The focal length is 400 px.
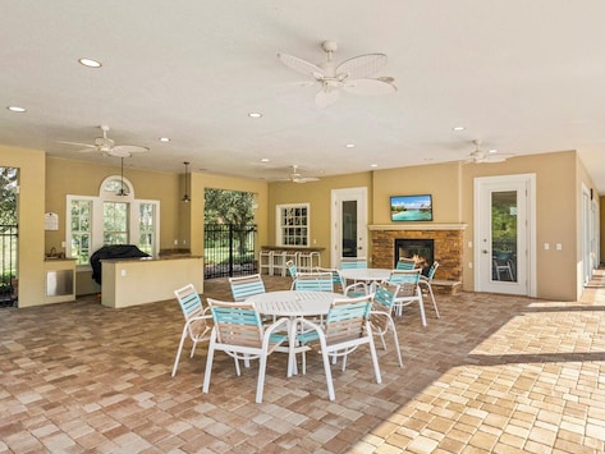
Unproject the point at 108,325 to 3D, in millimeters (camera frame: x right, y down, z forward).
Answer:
(-2797, 1415, 5933)

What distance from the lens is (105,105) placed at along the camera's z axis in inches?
183

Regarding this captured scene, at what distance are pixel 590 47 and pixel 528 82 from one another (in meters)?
0.75

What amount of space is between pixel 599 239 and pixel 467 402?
51.9 ft

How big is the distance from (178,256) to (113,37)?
609cm

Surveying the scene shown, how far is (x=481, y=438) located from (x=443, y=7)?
2831mm

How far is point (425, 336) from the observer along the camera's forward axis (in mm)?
5092

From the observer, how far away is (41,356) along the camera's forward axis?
14.9 feet

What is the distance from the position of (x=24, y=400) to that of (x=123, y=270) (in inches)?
163

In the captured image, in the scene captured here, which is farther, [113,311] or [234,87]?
[113,311]

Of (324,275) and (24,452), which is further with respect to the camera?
(324,275)

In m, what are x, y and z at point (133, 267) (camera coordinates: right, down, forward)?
(-3.11, 0.75, 7.55)

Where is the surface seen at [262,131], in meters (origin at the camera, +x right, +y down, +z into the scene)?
(-0.57, -1.40, 5.83)

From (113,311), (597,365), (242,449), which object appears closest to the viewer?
(242,449)

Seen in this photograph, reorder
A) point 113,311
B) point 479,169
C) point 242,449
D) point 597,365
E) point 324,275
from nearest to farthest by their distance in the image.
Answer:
point 242,449, point 597,365, point 324,275, point 113,311, point 479,169

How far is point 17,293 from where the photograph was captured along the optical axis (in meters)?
7.39

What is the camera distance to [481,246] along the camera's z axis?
328 inches

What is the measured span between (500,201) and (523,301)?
2.07 metres

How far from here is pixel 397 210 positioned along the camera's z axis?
30.8ft

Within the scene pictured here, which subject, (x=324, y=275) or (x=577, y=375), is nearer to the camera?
(x=577, y=375)

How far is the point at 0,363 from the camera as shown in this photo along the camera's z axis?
4.33 m

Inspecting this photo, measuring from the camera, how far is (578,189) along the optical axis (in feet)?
24.3

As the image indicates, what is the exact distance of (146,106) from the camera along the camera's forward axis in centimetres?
471
